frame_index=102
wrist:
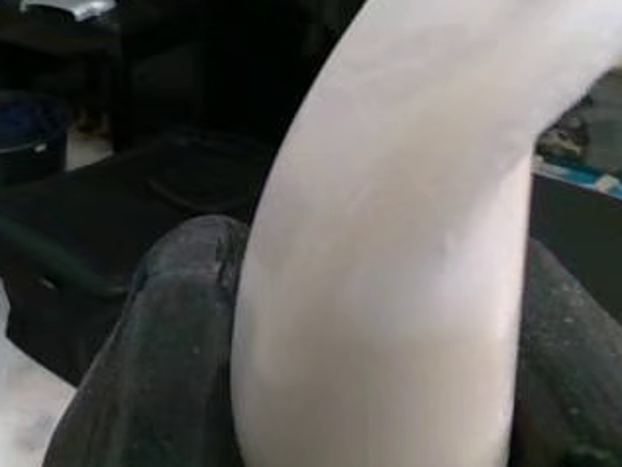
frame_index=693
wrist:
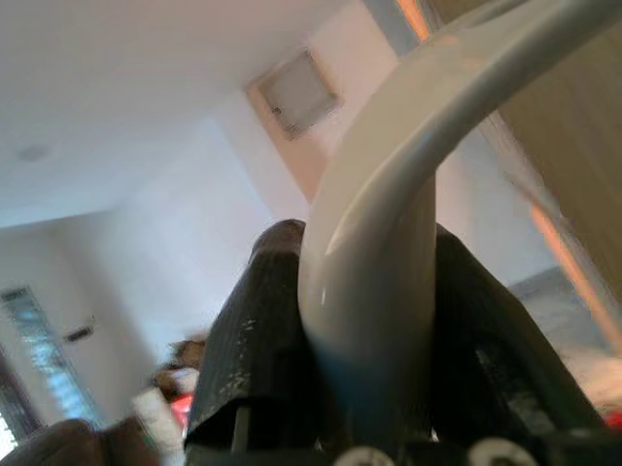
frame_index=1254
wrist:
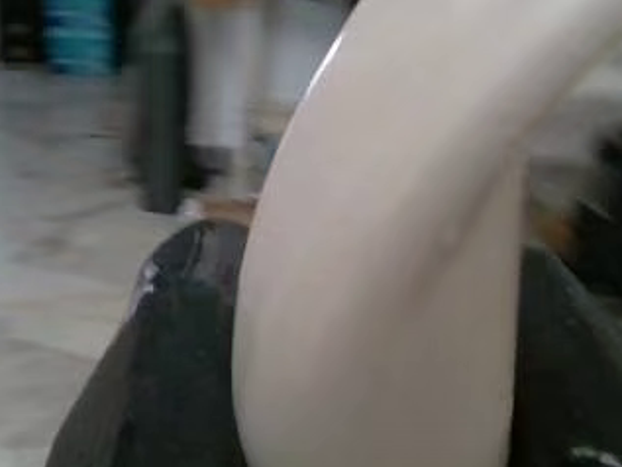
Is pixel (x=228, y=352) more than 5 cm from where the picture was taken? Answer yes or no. yes
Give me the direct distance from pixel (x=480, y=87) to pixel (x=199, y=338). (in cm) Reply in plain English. My estimate is 3.5 cm.
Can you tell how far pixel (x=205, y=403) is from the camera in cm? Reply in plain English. It's 6.2 cm away.
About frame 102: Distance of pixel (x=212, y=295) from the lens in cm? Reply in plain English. About 7.1 cm from the camera.
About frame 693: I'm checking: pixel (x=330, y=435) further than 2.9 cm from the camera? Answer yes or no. yes
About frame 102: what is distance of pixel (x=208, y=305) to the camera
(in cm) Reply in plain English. It's 7.0 cm away.
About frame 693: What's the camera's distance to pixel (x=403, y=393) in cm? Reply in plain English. About 6.1 cm from the camera.
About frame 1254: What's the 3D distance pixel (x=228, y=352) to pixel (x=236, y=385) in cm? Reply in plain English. Roughly 0.4 cm in a straight line.
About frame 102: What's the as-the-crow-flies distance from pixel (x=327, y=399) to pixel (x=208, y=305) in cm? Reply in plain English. ~1.7 cm
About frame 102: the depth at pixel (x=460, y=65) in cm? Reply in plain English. It's 6.8 cm away.
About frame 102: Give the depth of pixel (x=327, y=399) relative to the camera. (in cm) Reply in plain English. Estimated at 5.8 cm.
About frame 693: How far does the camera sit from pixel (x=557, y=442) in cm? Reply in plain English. It's 6.6 cm away.
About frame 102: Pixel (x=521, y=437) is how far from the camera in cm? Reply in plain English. The camera is 6.3 cm from pixel (x=521, y=437).
